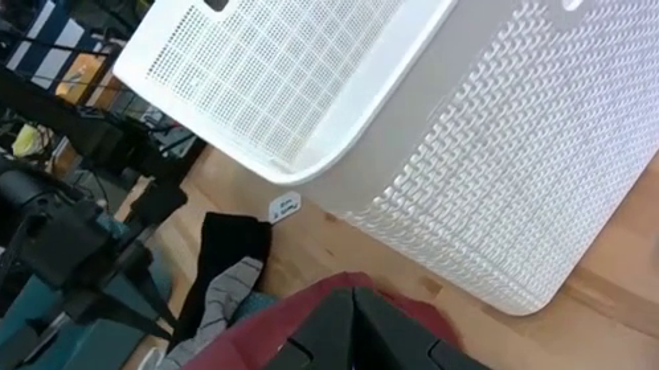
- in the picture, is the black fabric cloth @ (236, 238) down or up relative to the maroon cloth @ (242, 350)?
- Up.
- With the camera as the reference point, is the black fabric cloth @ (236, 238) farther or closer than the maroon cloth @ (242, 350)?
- Farther.
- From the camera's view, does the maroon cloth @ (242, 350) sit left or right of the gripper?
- Left.
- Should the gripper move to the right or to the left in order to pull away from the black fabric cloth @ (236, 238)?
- Right.
